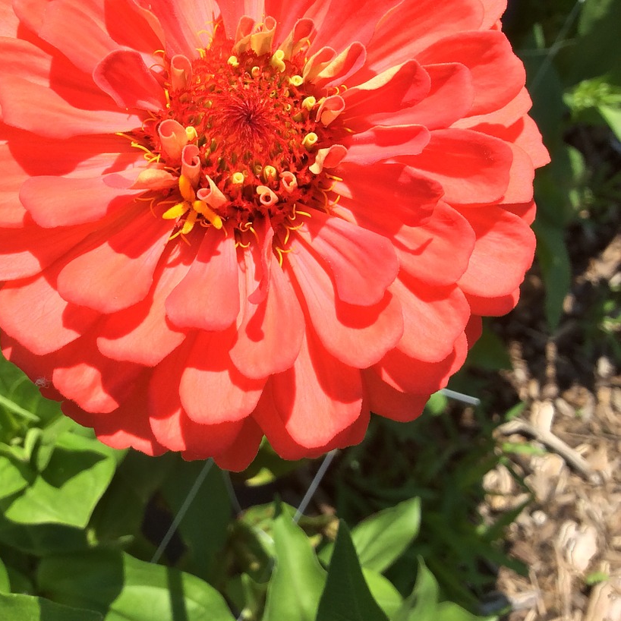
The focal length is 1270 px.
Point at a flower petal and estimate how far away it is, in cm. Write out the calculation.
Pixel: (342, 316)
Edges: (284, 260), (385, 353)
Size in the image = √((385 − 284)² + (353 − 260)²) = 137 px
True size ≈ 2.2 cm
Depth = focal length × true size ÷ size in the image = 1270 × 2.2 ÷ 137 = 20.4 cm
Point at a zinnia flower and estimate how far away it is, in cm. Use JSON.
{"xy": [238, 162], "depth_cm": 22.7}
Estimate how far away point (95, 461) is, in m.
0.25
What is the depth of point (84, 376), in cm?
20.6
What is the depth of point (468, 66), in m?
0.21
